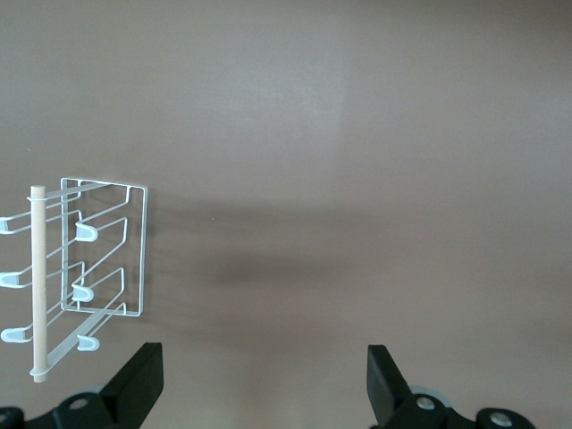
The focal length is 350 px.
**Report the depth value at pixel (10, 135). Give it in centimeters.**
53.8 centimeters.

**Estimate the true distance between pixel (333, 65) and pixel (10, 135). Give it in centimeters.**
51.8 centimeters.

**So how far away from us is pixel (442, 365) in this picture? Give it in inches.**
25.7 inches.

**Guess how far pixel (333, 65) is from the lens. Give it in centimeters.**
53.6 centimeters.

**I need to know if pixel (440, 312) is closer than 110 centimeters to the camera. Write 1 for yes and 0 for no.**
1

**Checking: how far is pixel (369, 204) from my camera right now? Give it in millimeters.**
583 millimeters.

